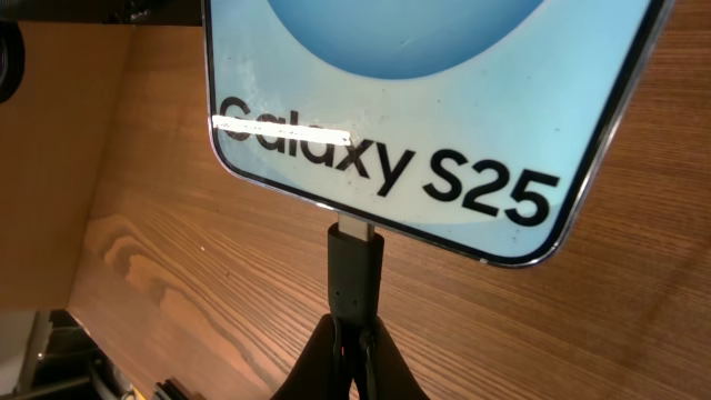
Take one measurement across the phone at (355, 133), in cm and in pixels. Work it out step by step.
Physical size ≈ 7.2 cm
Endpoints: (210, 133), (614, 133)
Apparent size = 614 − 210 = 404 px
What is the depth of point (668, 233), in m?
0.24
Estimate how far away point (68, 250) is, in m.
0.73
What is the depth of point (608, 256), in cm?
25.5
